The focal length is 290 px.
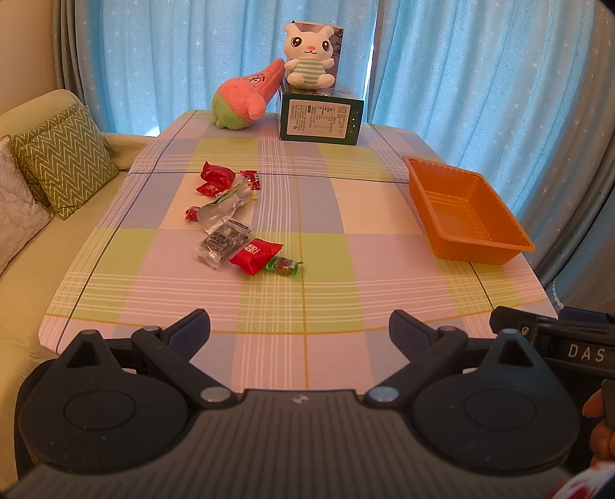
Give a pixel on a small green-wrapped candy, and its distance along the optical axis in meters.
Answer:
(285, 266), 0.372 meters

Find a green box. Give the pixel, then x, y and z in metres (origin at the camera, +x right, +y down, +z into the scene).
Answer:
(321, 121), at (0.052, -0.303, 0.675)

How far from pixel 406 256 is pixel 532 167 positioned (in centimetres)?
92.1

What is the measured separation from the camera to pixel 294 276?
379 millimetres

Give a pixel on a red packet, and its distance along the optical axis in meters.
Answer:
[256,251], 0.365 meters

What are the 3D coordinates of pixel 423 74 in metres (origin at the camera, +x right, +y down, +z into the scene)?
(0.432, -0.589, 0.818)

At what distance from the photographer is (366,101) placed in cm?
89.7

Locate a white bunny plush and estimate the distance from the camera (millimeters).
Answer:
(309,54), 590 millimeters

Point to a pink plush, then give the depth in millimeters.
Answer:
(246,98), 668 millimeters

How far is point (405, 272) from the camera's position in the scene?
0.41m

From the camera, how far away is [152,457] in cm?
3.7

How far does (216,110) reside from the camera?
0.70m

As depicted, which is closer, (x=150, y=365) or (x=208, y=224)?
(x=150, y=365)

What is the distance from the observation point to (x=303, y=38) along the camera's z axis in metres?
0.57

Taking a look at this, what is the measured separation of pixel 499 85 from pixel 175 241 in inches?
45.10

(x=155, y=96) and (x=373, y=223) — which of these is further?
(x=155, y=96)

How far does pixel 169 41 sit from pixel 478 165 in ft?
4.48

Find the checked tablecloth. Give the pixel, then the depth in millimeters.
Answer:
(308, 307), 345 millimeters

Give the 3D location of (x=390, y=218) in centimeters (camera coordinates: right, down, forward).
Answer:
(16.2, -4.4, 50.3)

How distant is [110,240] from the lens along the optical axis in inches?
15.12

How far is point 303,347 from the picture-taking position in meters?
0.30

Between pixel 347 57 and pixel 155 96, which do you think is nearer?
pixel 347 57

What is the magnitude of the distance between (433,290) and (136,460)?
415 mm
